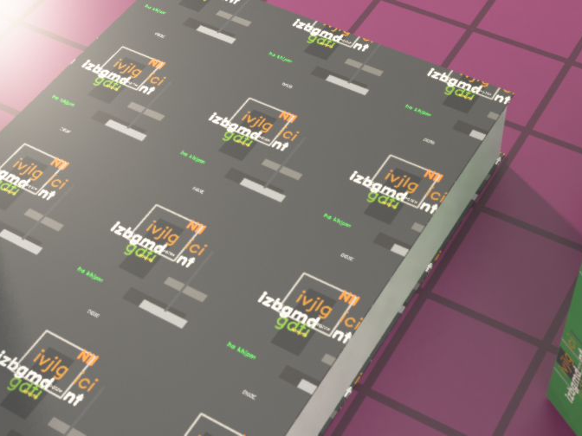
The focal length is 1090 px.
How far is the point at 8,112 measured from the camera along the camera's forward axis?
1.578ft

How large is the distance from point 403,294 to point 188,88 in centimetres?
11.9

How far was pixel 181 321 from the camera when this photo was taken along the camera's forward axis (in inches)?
14.31

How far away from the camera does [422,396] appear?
382 millimetres

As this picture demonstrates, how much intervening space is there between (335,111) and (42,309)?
135mm

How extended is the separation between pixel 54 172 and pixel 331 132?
10.5cm

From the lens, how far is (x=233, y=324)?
14.23 inches

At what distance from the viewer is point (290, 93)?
429 mm

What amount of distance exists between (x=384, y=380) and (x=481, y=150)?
0.323ft

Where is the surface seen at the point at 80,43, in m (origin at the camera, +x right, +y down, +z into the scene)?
(-0.097, -0.081, 0.507)

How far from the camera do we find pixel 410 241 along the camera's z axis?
1.246 feet

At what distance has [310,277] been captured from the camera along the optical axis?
0.372 m

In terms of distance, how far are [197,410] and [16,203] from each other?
4.43 inches

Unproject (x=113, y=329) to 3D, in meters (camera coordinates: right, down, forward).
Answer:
(-0.059, 0.037, 0.363)

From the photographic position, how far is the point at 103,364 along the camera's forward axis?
354 mm

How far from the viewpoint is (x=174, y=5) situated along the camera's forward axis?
0.466m

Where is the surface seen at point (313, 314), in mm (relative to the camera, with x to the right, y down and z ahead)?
(8, 32, 363)
